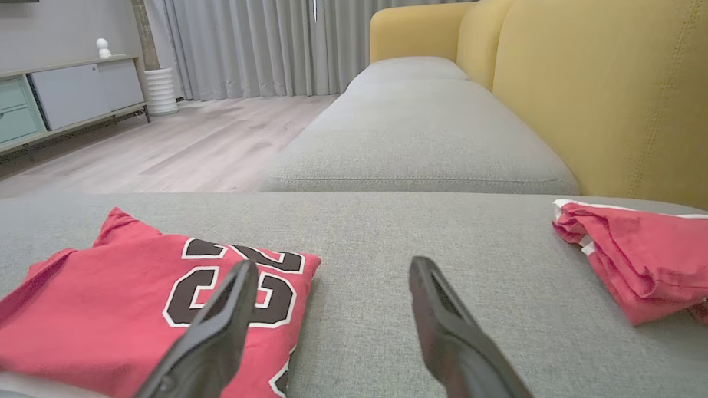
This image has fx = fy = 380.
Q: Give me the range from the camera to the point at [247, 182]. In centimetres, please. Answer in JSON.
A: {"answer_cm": 160.0}
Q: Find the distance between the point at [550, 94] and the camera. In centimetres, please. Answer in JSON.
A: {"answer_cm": 86.3}
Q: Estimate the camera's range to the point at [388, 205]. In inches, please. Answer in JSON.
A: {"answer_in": 16.7}
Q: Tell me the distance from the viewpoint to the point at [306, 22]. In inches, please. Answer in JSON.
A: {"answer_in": 139.3}
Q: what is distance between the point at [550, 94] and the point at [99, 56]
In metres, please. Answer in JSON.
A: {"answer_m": 3.127}
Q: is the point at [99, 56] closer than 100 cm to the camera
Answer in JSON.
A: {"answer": false}
